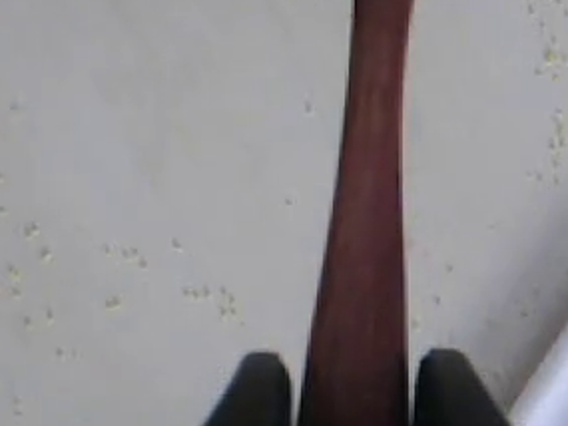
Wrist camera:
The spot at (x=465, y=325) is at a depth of 12.4 inches.
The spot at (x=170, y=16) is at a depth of 11.8 inches.
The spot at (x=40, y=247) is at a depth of 12.0 inches.
